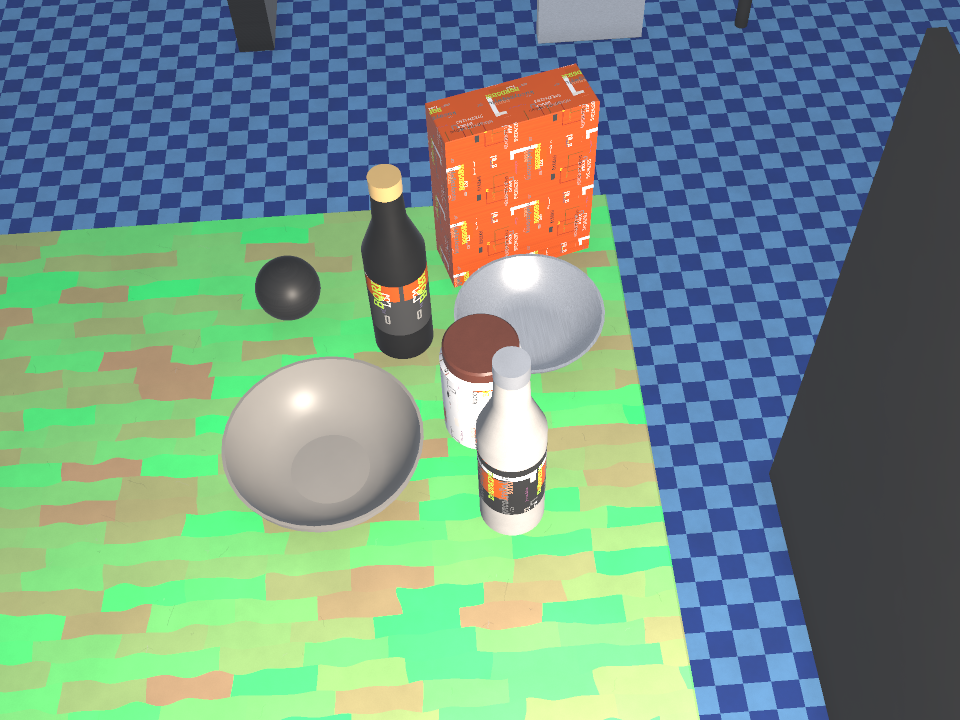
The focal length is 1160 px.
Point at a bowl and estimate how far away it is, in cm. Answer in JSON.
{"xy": [538, 306], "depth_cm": 120.9}
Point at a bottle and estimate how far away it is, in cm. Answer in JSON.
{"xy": [395, 269], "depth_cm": 106.6}
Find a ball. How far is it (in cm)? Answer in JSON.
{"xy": [287, 288], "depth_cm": 116.1}
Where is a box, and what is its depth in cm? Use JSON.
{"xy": [513, 169], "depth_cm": 112.0}
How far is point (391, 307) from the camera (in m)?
1.11
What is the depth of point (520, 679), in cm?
98.3
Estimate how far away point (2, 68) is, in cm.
250.0
